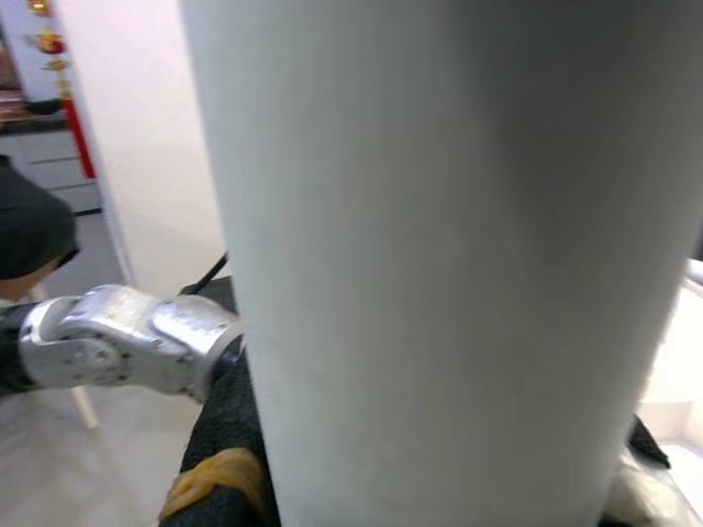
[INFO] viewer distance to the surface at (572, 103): 4.0 cm
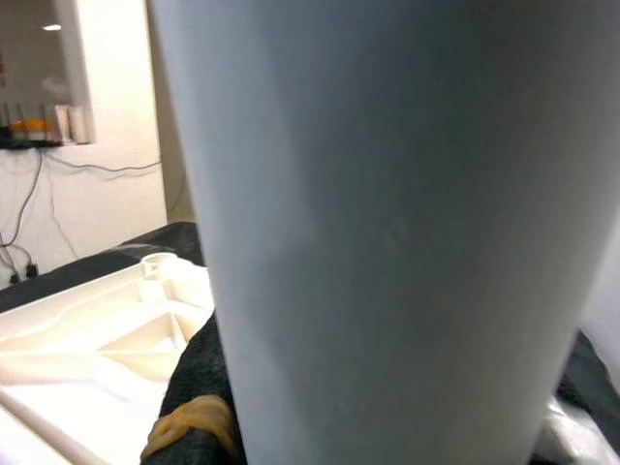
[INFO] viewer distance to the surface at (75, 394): 30.7 cm
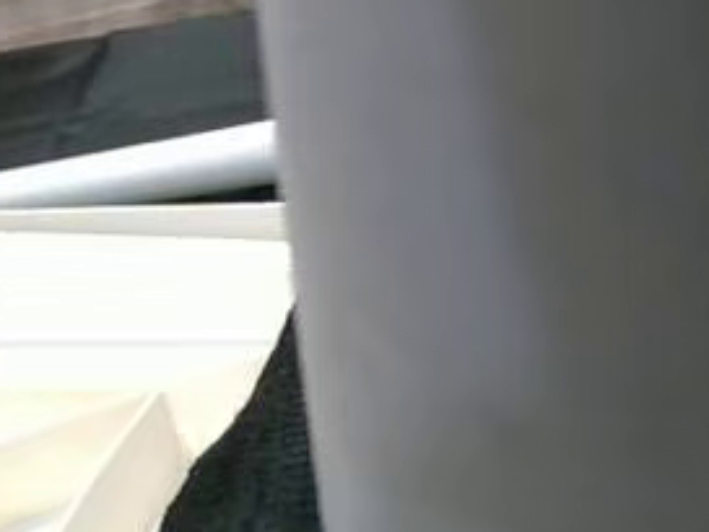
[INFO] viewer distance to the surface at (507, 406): 5.2 cm
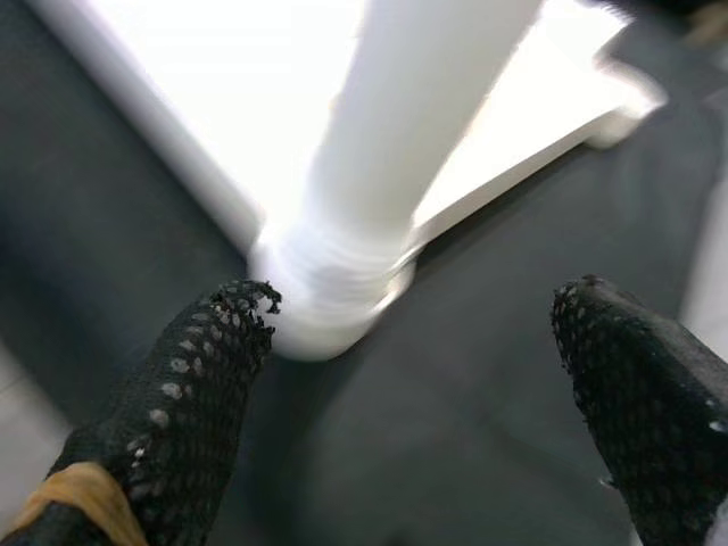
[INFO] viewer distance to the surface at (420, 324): 20.3 cm
